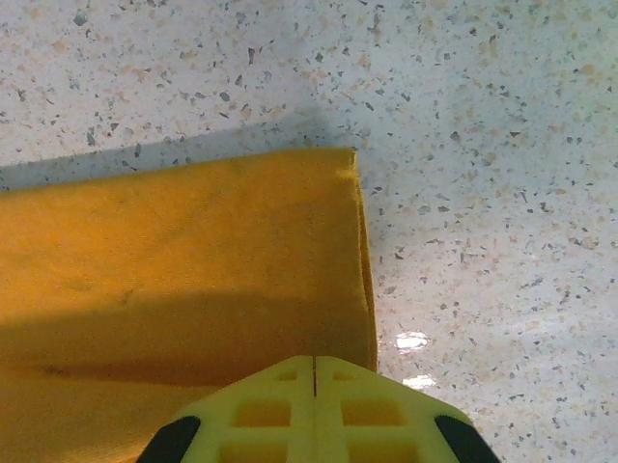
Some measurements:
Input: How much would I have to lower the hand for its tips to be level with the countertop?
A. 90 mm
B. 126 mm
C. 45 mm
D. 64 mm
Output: C
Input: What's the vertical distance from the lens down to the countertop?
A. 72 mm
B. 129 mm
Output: B
